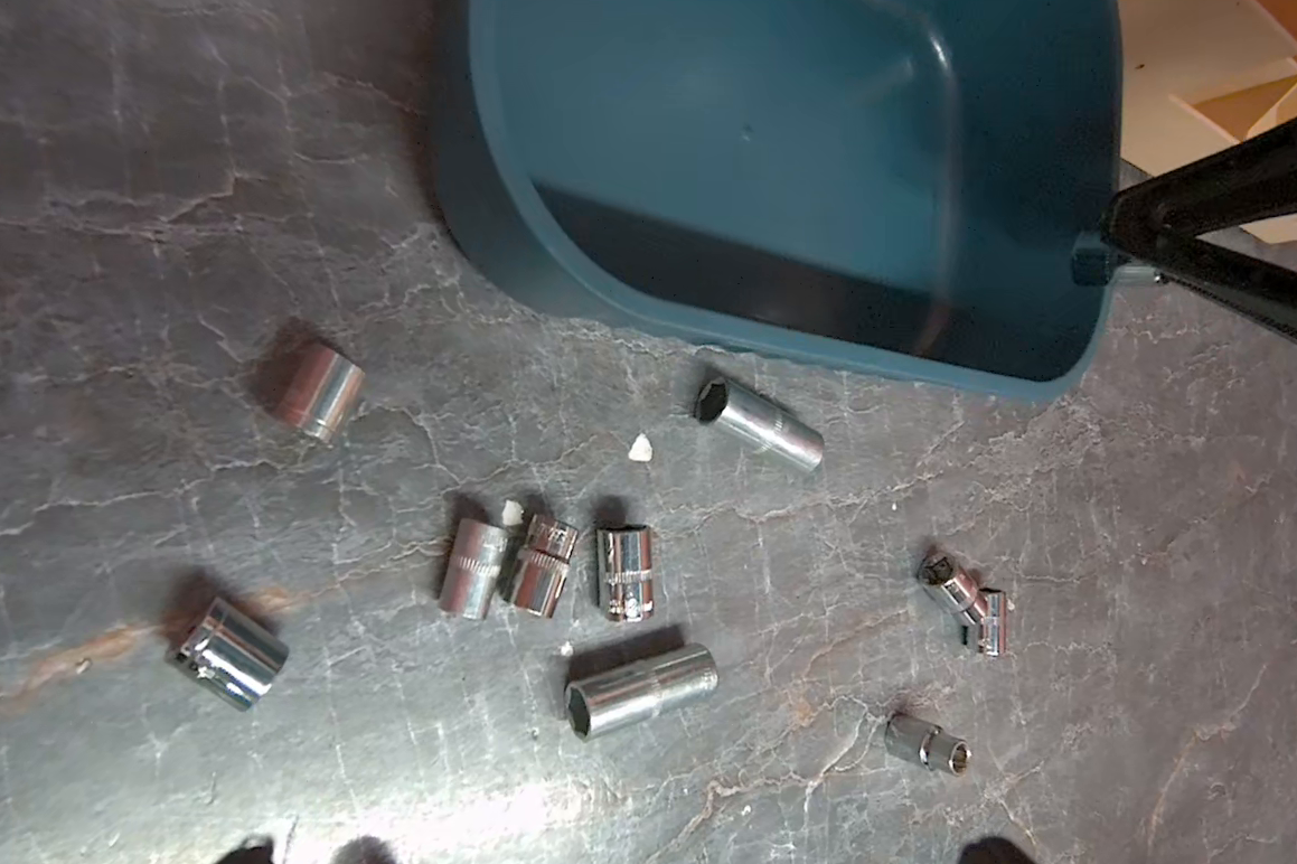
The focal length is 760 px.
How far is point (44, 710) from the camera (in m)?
0.164
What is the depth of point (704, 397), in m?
0.253
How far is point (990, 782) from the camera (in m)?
0.348
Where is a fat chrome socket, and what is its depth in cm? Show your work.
Pixel: (226, 656)
Edges: (194, 628), (271, 683)
Apparent span = sqrt((271 - 194)^2 + (683 - 628)^2) = 95 px
Actual span ≈ 2.0 cm
Depth = focal length * actual span / apparent span = 760 * 2.0 / 95 = 16.0 cm
